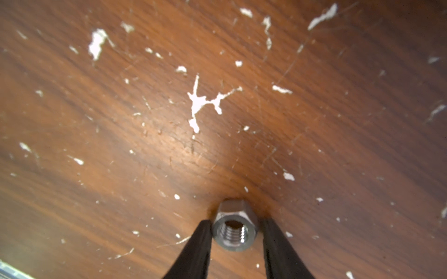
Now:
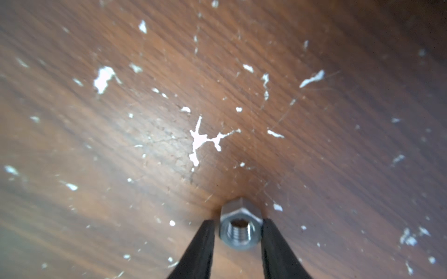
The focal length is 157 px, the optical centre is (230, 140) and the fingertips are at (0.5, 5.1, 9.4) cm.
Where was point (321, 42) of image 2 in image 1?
out of view
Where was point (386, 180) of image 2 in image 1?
[422, 138]
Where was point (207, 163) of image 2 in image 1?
[208, 128]
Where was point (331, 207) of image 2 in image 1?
[352, 175]
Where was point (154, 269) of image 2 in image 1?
[162, 245]
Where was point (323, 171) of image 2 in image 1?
[341, 131]
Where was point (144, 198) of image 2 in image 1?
[147, 171]
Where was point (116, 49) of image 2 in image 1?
[106, 8]
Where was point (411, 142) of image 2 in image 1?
out of view
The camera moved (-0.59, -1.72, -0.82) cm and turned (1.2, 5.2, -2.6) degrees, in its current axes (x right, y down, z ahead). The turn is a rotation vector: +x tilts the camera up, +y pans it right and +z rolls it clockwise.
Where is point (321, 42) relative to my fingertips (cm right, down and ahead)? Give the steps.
Match in image 1: out of view, so can't triangulate
Depth ≈ 7.6 cm
Right of the camera ≈ 4.4 cm
Down from the camera ≈ -4.5 cm
From the fingertips = (right, down, depth) − fingertips = (4.4, -4.5, 7.6) − (0.5, 5.1, 9.4) = (3.9, -9.6, -1.8) cm
Between the fingers? no
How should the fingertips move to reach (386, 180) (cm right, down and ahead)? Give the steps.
Match in image 1: (422, 138)
Lens distortion: small
Corrected for the turn = (422, 138) rotated by (-1.2, -5.2, 2.6) degrees = (390, 149)
Disparity in y = 149 − 180 = -31 px
Pixels from centre = 149 − 140 = 9 px
Depth = (focal length × move down − pixels from centre × move ahead) ÷ disparity = (157 × (-1.72) − 9 × (-0.82)) ÷ (-31) = (-270.04 − (-7.38)) ÷ (-31) = -262.66 ÷ (-31) = 8.5 cm
Right of the camera ≈ 8.4 cm
Down from the camera ≈ 2.0 cm
From the fingertips = (right, down, depth) − fingertips = (8.4, 2.0, 8.5) − (0.5, 5.1, 9.4) = (7.9, -3.1, -0.9) cm
Between the fingers? no
